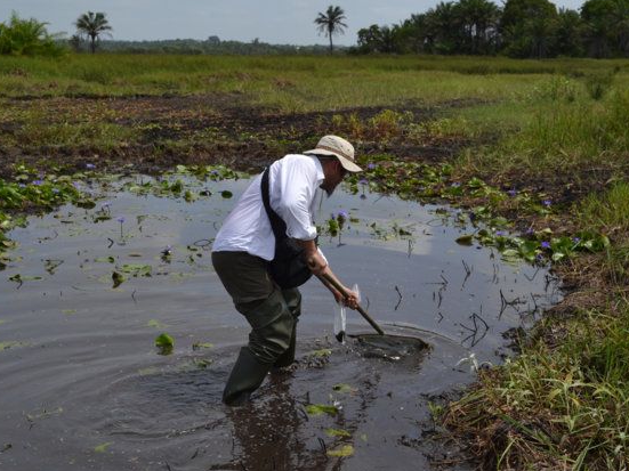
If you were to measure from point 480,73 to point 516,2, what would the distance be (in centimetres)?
4456

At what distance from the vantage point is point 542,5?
7454cm

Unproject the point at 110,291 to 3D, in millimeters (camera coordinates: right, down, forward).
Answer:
(-1664, 456, 6065)

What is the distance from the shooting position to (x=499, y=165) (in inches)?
392

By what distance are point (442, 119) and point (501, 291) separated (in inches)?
340

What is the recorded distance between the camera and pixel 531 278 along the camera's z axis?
6443 millimetres

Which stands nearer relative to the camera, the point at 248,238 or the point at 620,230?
the point at 248,238

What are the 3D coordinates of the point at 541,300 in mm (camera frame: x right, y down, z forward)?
(1815, 520, 5912)

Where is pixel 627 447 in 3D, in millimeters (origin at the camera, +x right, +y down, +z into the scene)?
(1400, 950, 3304)

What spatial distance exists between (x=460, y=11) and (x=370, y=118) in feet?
204

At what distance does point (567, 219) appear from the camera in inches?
297

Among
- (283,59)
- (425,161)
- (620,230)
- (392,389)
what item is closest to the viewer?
(392,389)

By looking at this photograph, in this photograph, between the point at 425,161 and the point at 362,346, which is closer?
the point at 362,346

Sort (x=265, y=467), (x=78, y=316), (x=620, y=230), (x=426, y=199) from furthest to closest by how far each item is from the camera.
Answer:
1. (x=426, y=199)
2. (x=620, y=230)
3. (x=78, y=316)
4. (x=265, y=467)

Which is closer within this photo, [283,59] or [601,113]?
[601,113]

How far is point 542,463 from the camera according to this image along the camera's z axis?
330cm

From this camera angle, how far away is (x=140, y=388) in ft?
14.8

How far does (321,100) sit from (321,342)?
47.5 ft

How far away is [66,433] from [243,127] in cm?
1077

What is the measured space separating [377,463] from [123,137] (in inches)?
385

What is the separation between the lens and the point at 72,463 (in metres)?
3.64

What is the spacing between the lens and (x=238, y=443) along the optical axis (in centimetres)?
392

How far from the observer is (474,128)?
1321cm
